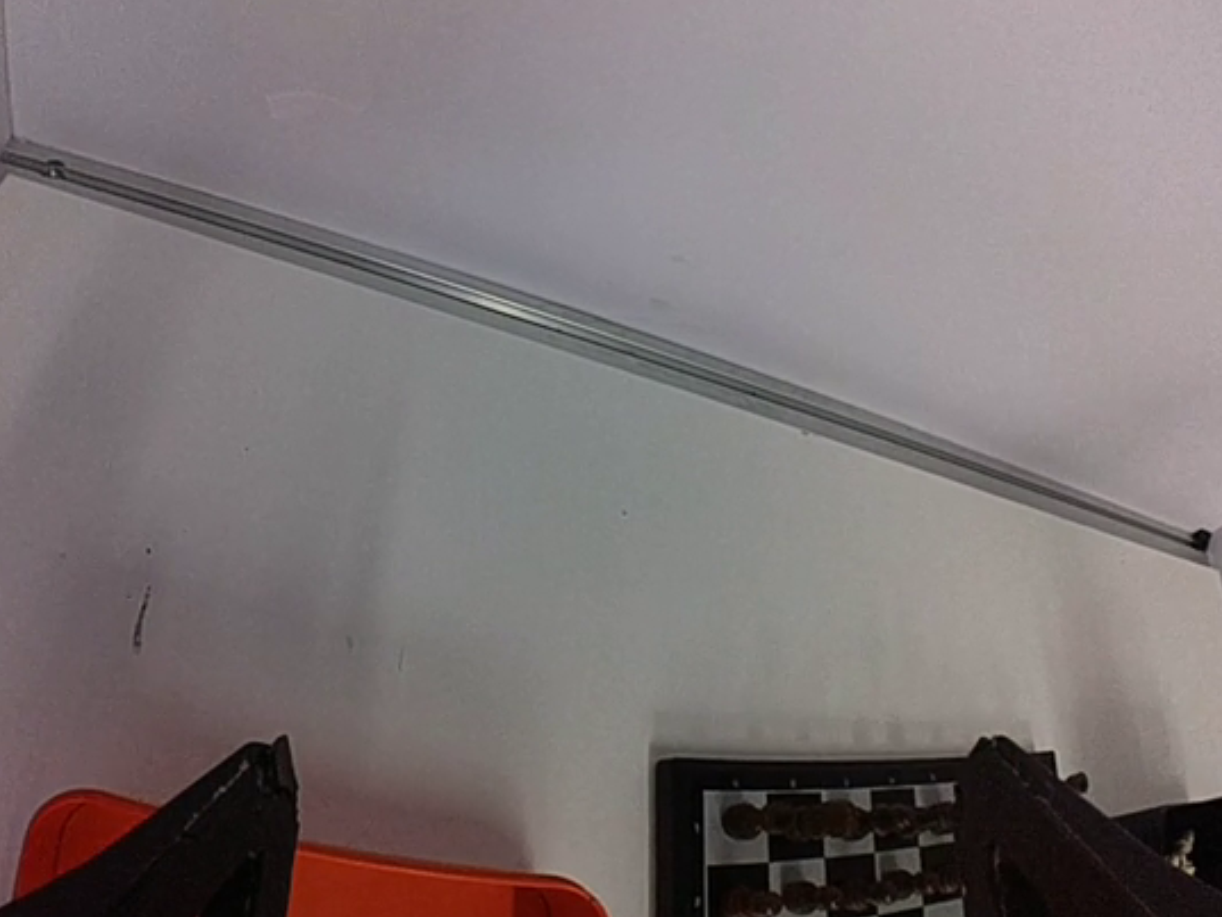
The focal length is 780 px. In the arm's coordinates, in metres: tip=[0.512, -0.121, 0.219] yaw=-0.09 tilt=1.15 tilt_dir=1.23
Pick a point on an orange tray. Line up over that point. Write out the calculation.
Orange tray: at (358, 904)
Going straight down, the gripper lands at: (351, 844)
Gap right in the picture ≈ 0.005 m
Gap up in the picture ≈ -0.023 m
Picture right, in the arm's axes = (cos(yaw), sin(yaw)) = (cos(-0.09), sin(-0.09)) = (0.996, -0.090)
Picture up, in the arm's axes = (-sin(yaw), cos(yaw)) = (0.090, 0.996)
Move = gap right × picture right + gap up × picture up = 0.005 × (0.996, -0.090) + (-0.023) × (0.090, 0.996) = (0.003, -0.023) m
Goal = tip + move = (0.512, -0.121) + (0.003, -0.023) = (0.515, -0.144) m
Length of the move = √(0.003² + (-0.023)²) = 0.023 m
Lined up before moving (within 0.02 m)? 0.023 ≥ 0.02, so no
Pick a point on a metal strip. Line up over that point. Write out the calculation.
Metal strip: at (378, 267)
Going straight down, the gripper lands at: (351, 844)
Gap right in the picture ≈ -0.035 m, ignoring height (the point only appears right of the landing spot because of the viewpoint)
Gap up in the picture ≈ 0.278 m
Picture right, in the arm's axes = (cos(yaw), sin(yaw)) = (cos(-0.09), sin(-0.09)) = (0.996, -0.090)
Picture up, in the arm's axes = (-sin(yaw), cos(yaw)) = (0.090, 0.996)
Move = gap right × picture right + gap up × picture up = -0.035 × (0.996, -0.090) + 0.278 × (0.090, 0.996) = (-0.010, 0.280) m
Goal = tip + move = (0.512, -0.121) + (-0.010, 0.280) = (0.502, 0.159) m
Length of the move = √((-0.010)² + 0.280²) = 0.280 m
Lined up before moving (within 0.02 m)? 0.280 ≥ 0.02, so no
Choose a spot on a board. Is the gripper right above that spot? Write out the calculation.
Board: at (706, 863)
Going straight down, the gripper lands at: (351, 844)
Gap right in the picture ≈ 0.141 m
Gap up in the picture ≈ 0.002 m
Picture right, in the arm's axes = (cos(yaw), sin(yaw)) = (cos(-0.09), sin(-0.09)) = (0.996, -0.090)
Picture up, in the arm's axes = (-sin(yaw), cos(yaw)) = (0.090, 0.996)
Move = gap right × picture right + gap up × picture up = 0.141 × (0.996, -0.090) + 0.002 × (0.090, 0.996) = (0.141, -0.011) m
Goal = tip + move = (0.512, -0.121) + (0.141, -0.011) = (0.653, -0.132) m
Length of the move = √(0.141² + (-0.011)²) = 0.141 m
Lined up (within 0.02 m)? 0.141 ≥ 0.02, so no
